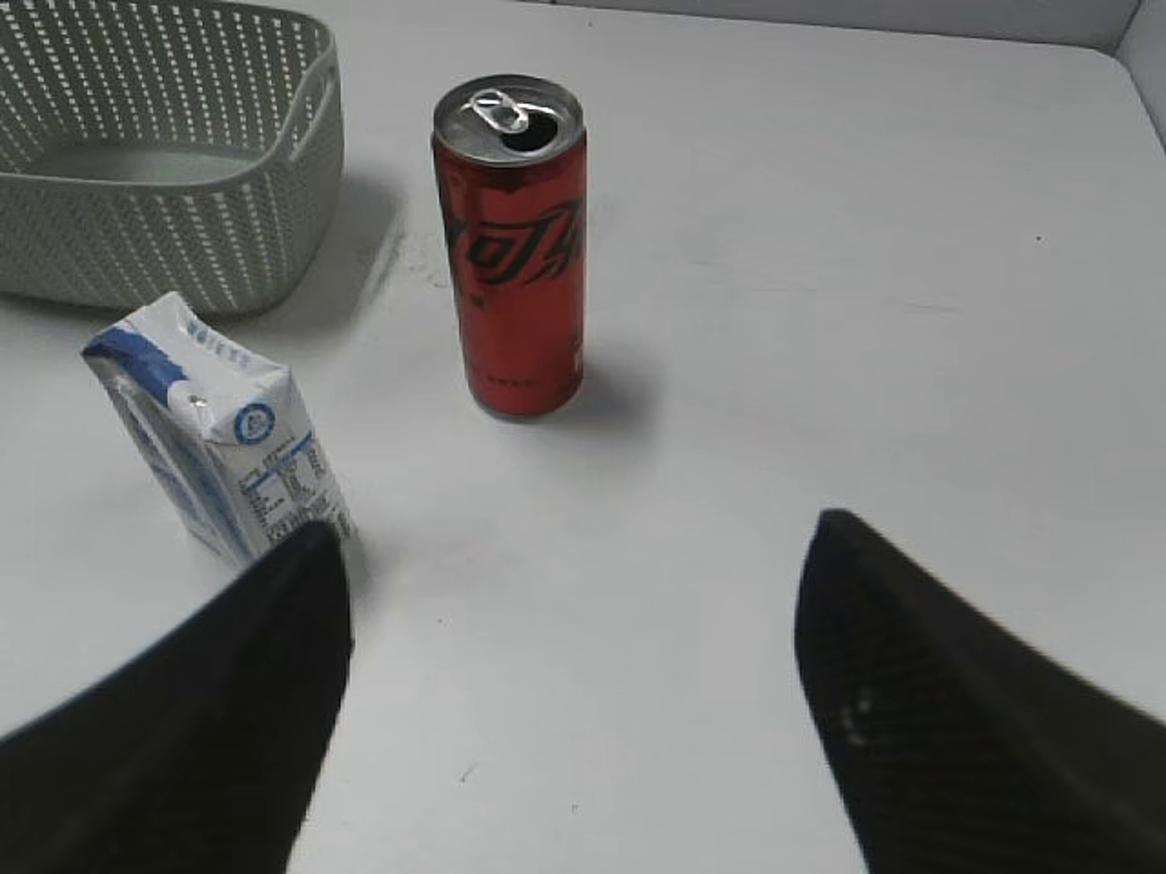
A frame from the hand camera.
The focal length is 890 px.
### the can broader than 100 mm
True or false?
false

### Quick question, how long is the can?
Probably 143 mm.

